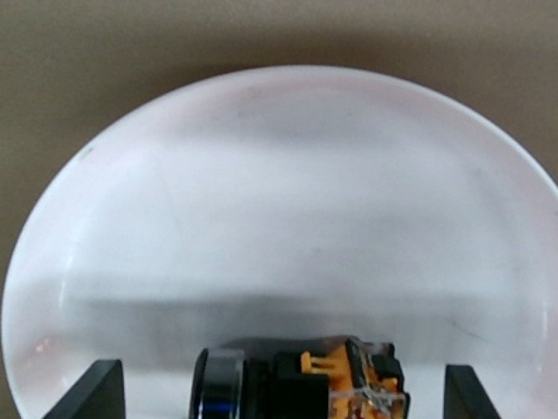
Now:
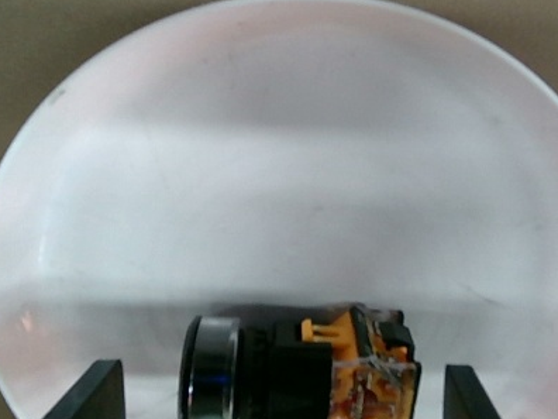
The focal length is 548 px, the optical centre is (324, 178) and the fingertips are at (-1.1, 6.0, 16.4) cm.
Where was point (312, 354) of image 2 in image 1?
[310, 385]
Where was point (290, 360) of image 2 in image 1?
[291, 390]
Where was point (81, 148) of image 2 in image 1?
[103, 194]
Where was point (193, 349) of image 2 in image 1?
[202, 380]
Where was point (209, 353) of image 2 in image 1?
[216, 383]
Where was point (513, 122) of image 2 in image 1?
[493, 174]
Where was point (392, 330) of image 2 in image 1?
[383, 363]
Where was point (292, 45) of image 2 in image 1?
[295, 106]
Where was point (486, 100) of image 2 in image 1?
[469, 155]
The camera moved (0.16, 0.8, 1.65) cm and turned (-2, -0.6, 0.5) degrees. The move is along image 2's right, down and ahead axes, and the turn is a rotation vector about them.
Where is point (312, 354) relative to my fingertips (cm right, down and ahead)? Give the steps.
Match in image 1: (310, 385)
Lens distortion: small
Corrected for the turn = (310, 385) rotated by (2, 0.6, -0.5) degrees = (318, 363)
Parallax in y = 363 - 354 = 9 px, too small to triangulate
Estimated depth ≈ 15.2 cm
Right of the camera = (x - centre x) * depth / focal length = (312 - 324) * 15.2 / 548 = -0.3 cm
Down from the camera = (y - centre y) * depth / focal length = (354 - 178) * 15.2 / 548 = 4.9 cm
From the fingertips = (right, down, depth) - fingertips = (-0.3, 4.9, 15.2) - (-1.1, 6.0, 16.4) = (0.8, -1.1, -1.2) cm
Between the fingers? maybe
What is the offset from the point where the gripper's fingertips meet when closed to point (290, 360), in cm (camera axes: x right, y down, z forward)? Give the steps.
Match in image 1: (291, 390)
Lens distortion: small
Corrected for the turn = (291, 390) rotated by (2, 0.6, -0.5) degrees = (299, 368)
Parallax in x = 299 - 290 = 9 px, too small to triangulate
Estimated depth ≈ 15.1 cm
Right of the camera = (x - centre x) * depth / focal length = (290 - 324) * 15.1 / 548 = -0.9 cm
Down from the camera = (y - centre y) * depth / focal length = (360 - 178) * 15.1 / 548 = 5.0 cm
From the fingertips = (right, down, depth) - fingertips = (-0.9, 5.0, 15.1) - (-1.1, 6.0, 16.4) = (0.2, -1.0, -1.3) cm
Between the fingers? maybe
